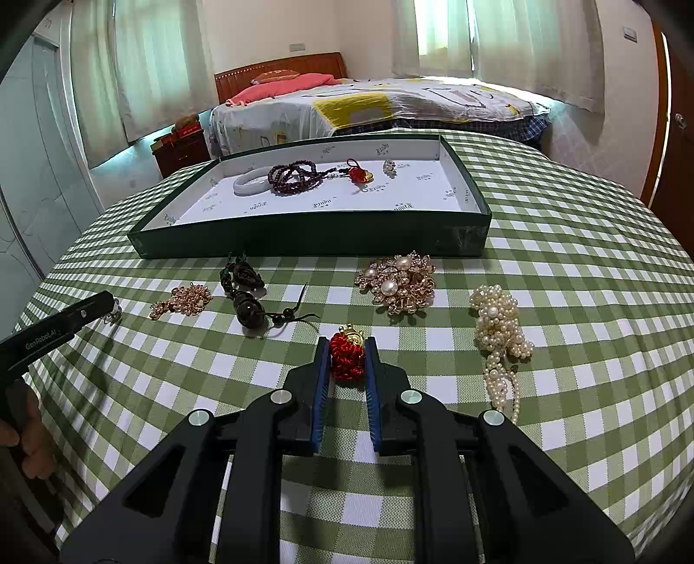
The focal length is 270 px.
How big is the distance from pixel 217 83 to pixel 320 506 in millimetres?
2746

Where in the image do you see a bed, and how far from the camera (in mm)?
(390,104), 602 mm

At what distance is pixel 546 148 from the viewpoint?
3.734 feet

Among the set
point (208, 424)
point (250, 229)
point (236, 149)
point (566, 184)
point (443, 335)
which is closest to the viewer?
point (208, 424)

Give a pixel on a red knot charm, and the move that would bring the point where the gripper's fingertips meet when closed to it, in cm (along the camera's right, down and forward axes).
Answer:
(358, 173), offset (1.1, -15.1, 14.5)

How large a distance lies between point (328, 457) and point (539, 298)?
15.2 cm

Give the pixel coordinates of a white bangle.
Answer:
(249, 182)

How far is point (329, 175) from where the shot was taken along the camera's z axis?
30.6 cm

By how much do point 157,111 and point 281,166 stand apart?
2.390 meters

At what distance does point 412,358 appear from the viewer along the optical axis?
0.126 m

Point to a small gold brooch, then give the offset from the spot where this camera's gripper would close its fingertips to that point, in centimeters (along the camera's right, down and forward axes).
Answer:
[182,300], offset (-12.2, -2.1, 4.1)

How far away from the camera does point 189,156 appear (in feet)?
5.726

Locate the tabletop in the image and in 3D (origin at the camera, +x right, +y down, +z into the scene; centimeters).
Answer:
(564,225), at (21.1, -5.2, 19.2)

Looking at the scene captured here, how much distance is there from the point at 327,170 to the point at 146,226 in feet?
0.730

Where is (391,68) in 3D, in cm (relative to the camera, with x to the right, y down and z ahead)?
(38.5, -179.9, 173.3)

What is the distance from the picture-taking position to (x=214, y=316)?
161 mm

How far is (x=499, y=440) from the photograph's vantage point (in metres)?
0.055

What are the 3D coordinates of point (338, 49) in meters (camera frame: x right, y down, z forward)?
(-0.093, -2.508, 2.109)

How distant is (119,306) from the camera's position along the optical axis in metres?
0.177

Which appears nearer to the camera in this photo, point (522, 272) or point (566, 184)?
point (522, 272)

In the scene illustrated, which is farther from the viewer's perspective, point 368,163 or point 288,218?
point 368,163

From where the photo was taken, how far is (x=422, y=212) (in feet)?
0.506

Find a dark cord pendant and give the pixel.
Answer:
[247,295]
